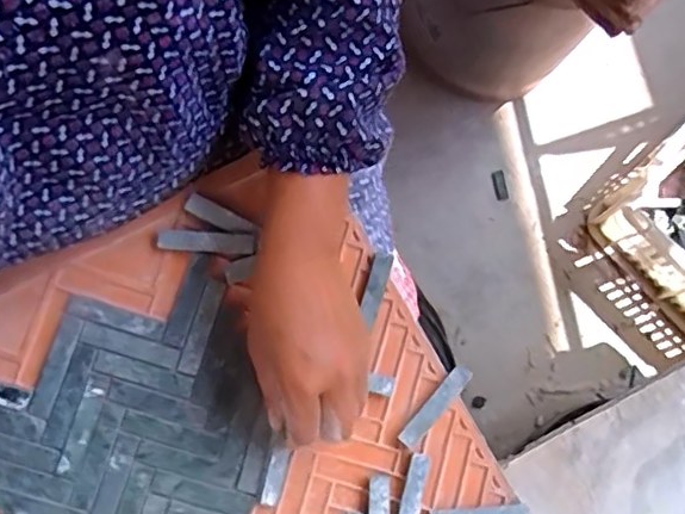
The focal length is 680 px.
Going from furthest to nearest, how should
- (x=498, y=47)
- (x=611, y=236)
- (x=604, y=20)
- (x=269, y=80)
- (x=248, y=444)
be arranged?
(x=611, y=236) → (x=498, y=47) → (x=604, y=20) → (x=248, y=444) → (x=269, y=80)

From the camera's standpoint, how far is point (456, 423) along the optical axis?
0.46 m

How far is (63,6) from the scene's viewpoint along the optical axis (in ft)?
0.88

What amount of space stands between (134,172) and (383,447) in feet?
0.78

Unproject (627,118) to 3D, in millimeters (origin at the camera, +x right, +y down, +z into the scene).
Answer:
(445, -216, 1071)

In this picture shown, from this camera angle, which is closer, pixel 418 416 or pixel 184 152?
pixel 184 152

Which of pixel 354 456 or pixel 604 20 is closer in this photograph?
pixel 354 456

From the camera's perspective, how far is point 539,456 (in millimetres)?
467

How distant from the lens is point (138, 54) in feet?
1.00

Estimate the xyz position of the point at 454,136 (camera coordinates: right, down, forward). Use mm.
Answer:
(166, -179, 1014)

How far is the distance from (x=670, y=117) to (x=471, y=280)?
1.252ft

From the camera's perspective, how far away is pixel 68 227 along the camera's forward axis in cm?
38.8

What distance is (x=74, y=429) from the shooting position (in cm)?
42.6

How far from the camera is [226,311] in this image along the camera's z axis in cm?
45.8

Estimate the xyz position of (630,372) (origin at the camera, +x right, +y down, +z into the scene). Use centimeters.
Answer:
(41.3, 16.6, 98.0)

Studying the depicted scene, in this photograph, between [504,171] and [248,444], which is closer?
[248,444]

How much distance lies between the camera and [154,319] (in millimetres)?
450

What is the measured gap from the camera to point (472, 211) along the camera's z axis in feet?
3.36

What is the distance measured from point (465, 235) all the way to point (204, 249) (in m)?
0.63

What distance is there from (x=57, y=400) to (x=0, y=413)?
35 mm

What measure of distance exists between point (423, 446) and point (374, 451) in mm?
33

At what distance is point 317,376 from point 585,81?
95.0 centimetres

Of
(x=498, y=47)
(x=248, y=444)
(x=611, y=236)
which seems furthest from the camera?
(x=611, y=236)
